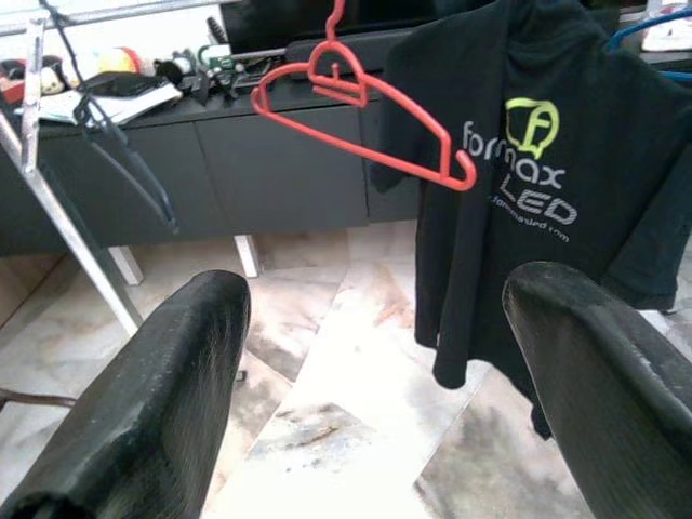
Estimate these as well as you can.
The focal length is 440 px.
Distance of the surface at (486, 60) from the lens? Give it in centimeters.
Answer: 47.8 centimeters, roughly.
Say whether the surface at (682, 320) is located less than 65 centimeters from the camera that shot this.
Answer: Nope
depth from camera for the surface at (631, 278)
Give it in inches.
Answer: Estimated at 18.1 inches.
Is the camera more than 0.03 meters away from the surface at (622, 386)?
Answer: Yep
